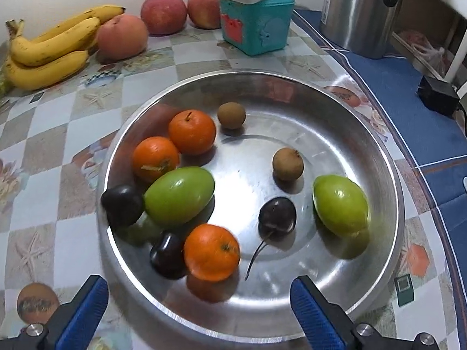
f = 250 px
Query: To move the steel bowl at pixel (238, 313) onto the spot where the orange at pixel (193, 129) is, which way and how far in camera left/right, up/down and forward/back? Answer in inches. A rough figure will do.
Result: 1 in to the left, 5 in up, 1 in forward
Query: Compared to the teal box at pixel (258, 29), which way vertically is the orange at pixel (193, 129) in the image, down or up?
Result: down
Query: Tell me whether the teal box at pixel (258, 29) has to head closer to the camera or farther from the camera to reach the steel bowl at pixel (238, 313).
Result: closer
